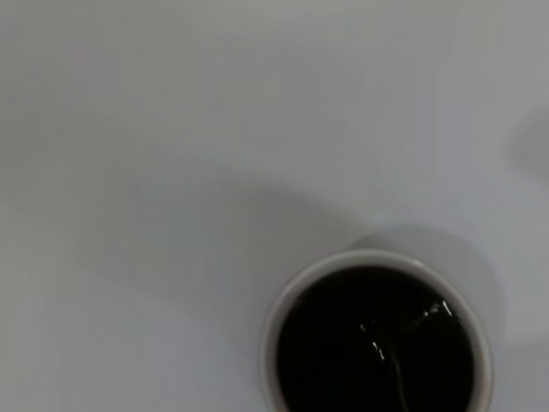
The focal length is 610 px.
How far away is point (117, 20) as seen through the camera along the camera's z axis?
14.15 inches

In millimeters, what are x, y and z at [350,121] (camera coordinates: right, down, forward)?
(39, -44, 321)

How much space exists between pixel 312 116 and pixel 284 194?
4.5 centimetres

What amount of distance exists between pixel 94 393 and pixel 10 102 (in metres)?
0.171

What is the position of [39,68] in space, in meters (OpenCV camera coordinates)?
(-0.134, -0.078, 0.359)

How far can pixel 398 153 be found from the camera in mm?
313

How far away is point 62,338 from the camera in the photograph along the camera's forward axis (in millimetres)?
315

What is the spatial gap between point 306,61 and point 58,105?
141mm

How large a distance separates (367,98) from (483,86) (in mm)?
58

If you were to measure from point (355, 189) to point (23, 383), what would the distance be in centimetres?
19.3

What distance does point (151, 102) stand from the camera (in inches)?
13.47

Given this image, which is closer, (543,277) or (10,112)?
(543,277)

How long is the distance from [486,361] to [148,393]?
160mm

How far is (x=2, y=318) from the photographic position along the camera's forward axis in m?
0.322

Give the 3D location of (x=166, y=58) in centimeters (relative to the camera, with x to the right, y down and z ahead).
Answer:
(-6.0, -8.2, 34.8)

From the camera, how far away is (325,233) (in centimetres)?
30.7

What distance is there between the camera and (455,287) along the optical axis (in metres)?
0.290

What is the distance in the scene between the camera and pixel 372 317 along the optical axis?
9.37 inches

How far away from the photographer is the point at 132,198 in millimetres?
329
